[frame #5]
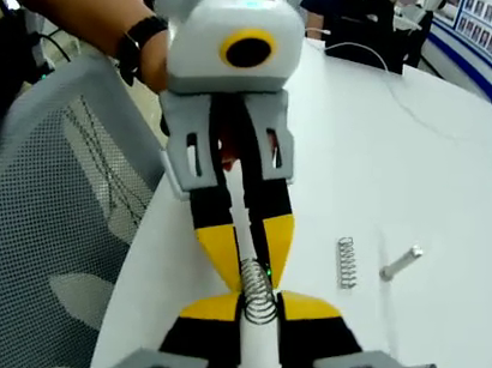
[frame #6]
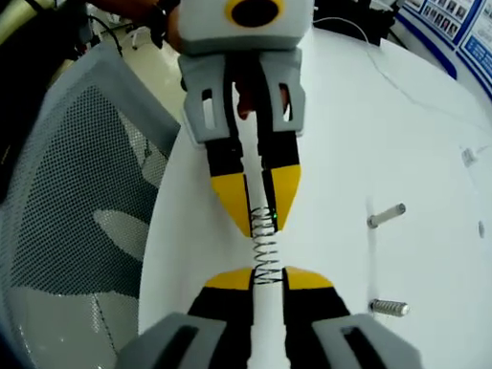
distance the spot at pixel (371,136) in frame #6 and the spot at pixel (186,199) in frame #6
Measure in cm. 28.5 centimeters.
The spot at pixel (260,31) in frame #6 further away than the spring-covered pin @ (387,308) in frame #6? No.
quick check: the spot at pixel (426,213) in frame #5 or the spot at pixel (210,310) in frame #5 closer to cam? The spot at pixel (210,310) in frame #5.
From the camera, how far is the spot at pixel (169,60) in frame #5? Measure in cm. 11.7 centimeters.
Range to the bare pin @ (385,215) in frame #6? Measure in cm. 17.9 centimeters.
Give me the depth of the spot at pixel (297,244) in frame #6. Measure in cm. 20.5 centimeters.
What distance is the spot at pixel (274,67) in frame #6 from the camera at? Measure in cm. 11.9 centimeters.
